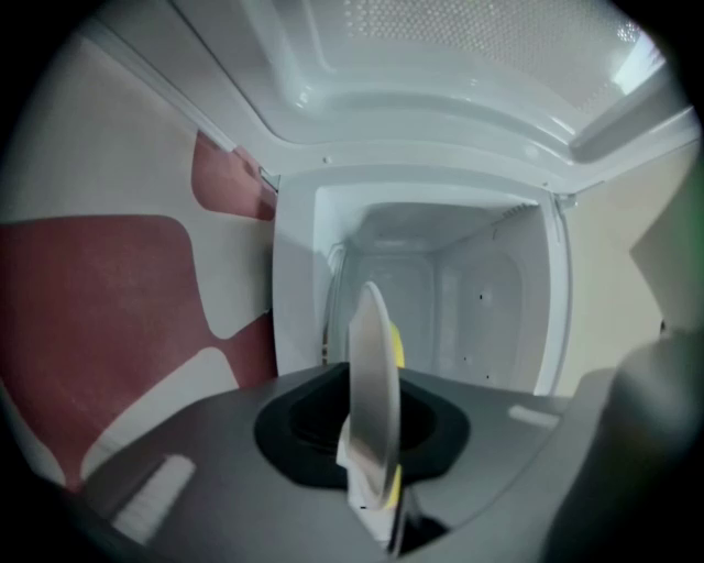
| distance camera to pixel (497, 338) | 0.166 m |
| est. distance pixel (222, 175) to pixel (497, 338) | 0.300 m |
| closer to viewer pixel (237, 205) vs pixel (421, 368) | pixel (237, 205) |
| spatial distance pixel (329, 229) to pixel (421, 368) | 0.370 m |
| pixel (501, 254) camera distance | 0.149 m |
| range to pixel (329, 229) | 0.120 m |
